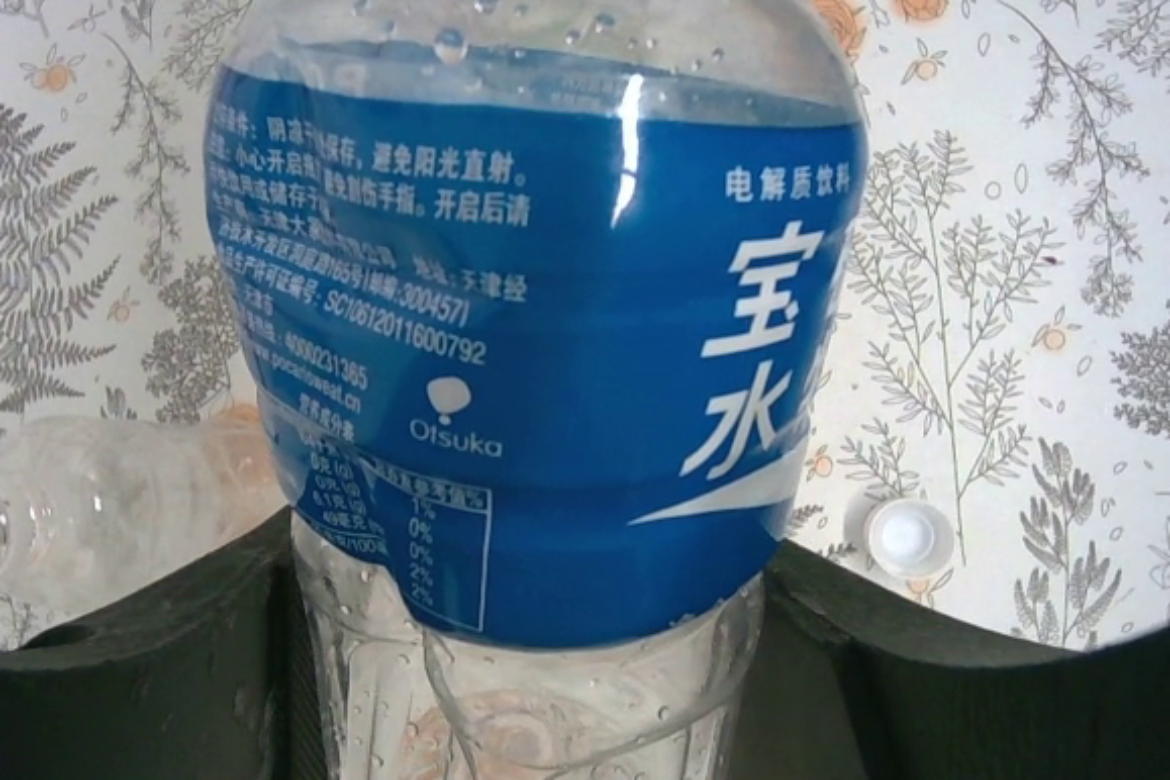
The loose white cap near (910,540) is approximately 3.4 cm in width.
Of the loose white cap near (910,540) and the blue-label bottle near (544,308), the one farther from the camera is the loose white cap.
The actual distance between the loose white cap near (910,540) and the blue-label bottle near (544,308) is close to 30.3 cm.
